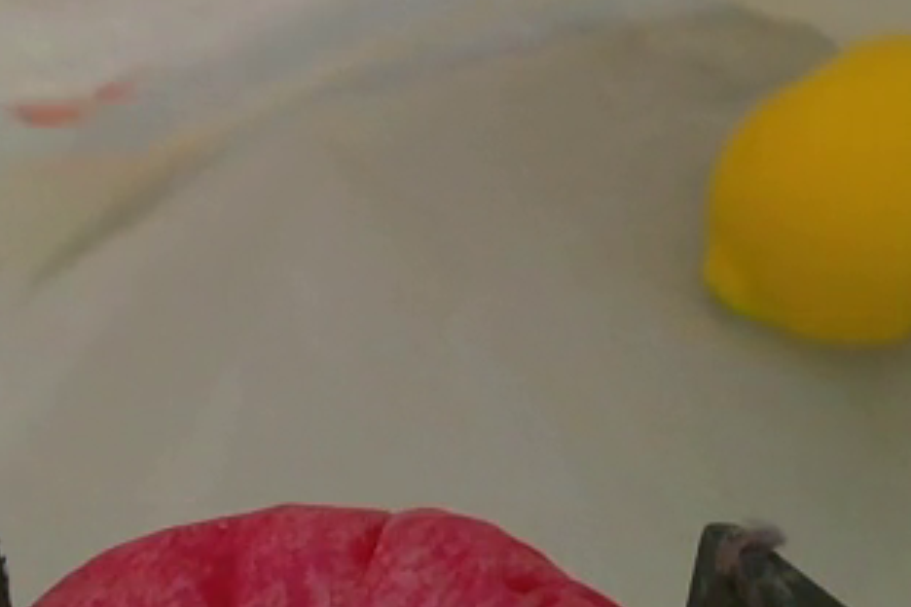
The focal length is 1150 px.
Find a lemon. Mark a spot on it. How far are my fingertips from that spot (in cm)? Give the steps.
Where the fingertips would meet: at (348, 594), depth ≈ 9.5 cm
Lemon: at (880, 194), depth ≈ 24.8 cm
Ahead = object depth - fingertip depth = 24.8 - 9.5 = 15.3 cm
Right of the fingertips ≈ 12.0 cm
Down from the fingertips ≈ -3.1 cm
Straight-line distance = sqrt(ahead^2 + right^2 + down^2) = sqrt(15.3^2 + 12.0^2 + (-3.1)^2) = 19.7 cm
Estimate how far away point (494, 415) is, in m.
0.304
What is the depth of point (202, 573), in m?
0.084
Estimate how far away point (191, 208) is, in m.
0.378
